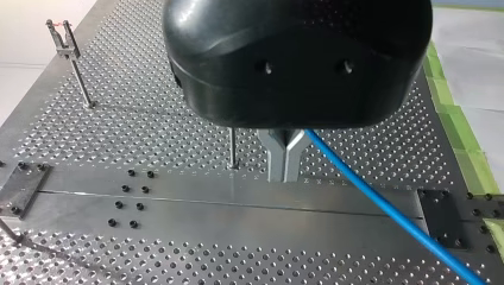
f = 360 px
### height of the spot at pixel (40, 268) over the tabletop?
0.0 cm.

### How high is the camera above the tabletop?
45.2 cm.

